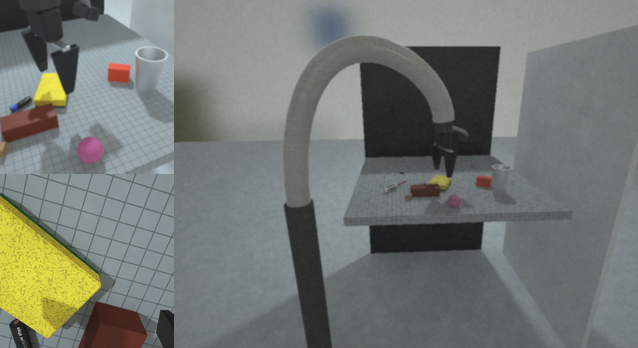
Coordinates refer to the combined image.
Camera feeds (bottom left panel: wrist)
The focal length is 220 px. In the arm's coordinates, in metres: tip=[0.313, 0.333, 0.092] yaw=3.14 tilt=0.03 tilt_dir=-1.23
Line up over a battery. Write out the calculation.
Battery: pixel (20, 334)
Spot straight below the gripper: (75, 289)
Offset right in the image ~ -0.049 m
Offset up in the image ~ -0.052 m
Image right, in the arm's axes = (cos(yaw), sin(yaw)) = (cos(3.14), sin(3.14)) = (-1.000, 0.002)
Image up, in the arm's axes = (-sin(yaw), cos(yaw)) = (-0.002, -1.000)
Move = offset right * image right + offset up * image up = -0.049 * (-1.000, 0.002) + (-0.052) * (-0.002, -1.000) = (0.049, 0.052) m
Goal = tip + move = (0.313, 0.333) + (0.049, 0.052) = (0.362, 0.385) m
Distance to move = sqrt(0.049**2 + 0.052**2) = 0.071 m
Already lined up (within 0.02 m)? 0.071 >= 0.02, so no
